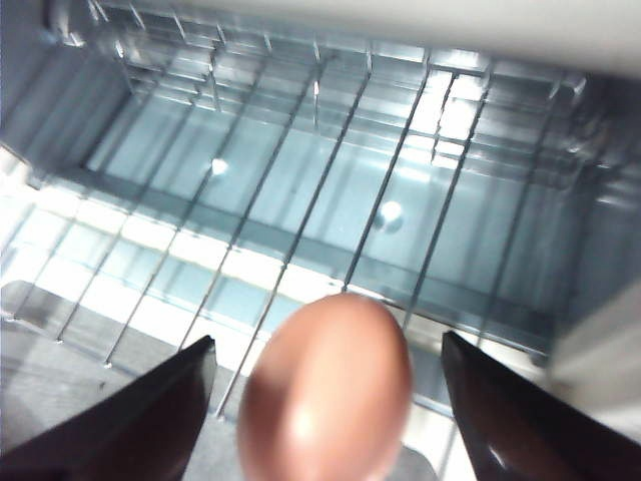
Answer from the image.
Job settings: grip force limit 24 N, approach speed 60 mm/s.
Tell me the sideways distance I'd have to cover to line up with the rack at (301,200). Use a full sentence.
For the fingers to line up with the rack at (301,200), the hand should shift 1.5 cm to the left.
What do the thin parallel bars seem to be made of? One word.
Metal
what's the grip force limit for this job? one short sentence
The grip force limit is 24 N.
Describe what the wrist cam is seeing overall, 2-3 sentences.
A brown, egg-shaped object sits between two dark, blurry gripper fingers at the bottom of the view. Behind it is a wire rack with thin parallel bars over a grey-blue, shiny surface. Pale blurry shapes run along the top and right edges.
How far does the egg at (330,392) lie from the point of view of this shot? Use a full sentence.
The egg at (330,392) has a depth from the camera of 10.8 cm.
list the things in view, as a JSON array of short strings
["brown egg", "wire rack", "left gripper finger", "right gripper finger"]
